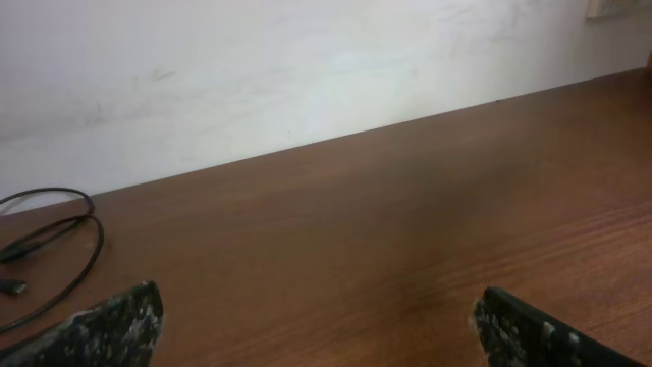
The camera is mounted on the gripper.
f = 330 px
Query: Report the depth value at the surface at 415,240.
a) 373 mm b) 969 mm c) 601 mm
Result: a
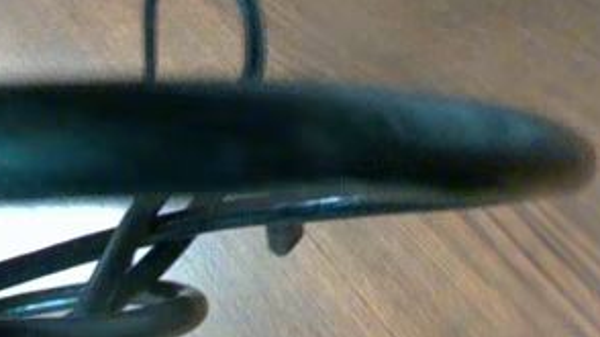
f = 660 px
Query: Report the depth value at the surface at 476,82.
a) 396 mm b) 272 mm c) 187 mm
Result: a
